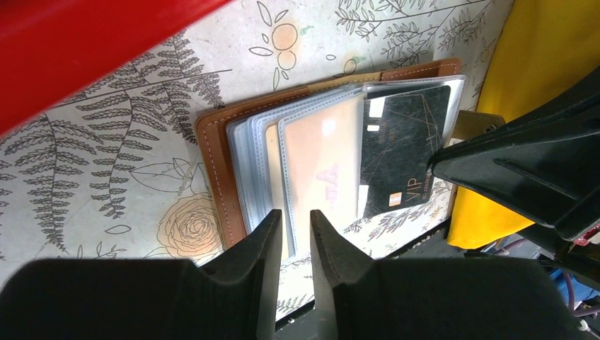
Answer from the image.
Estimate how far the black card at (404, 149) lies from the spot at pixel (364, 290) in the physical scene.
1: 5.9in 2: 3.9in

1

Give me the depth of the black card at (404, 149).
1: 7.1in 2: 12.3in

1

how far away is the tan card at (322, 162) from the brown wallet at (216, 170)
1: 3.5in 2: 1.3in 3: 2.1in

3

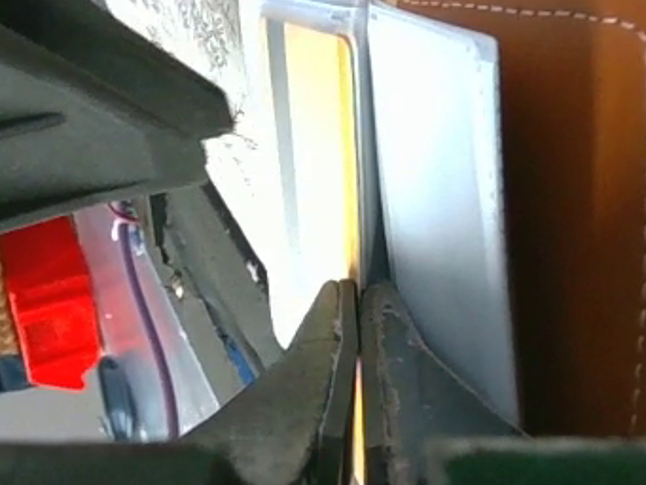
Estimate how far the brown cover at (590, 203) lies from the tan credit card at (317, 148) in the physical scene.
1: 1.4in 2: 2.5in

2

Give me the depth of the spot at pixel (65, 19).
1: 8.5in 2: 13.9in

1

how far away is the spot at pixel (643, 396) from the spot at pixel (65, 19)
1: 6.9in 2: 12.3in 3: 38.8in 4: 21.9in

1

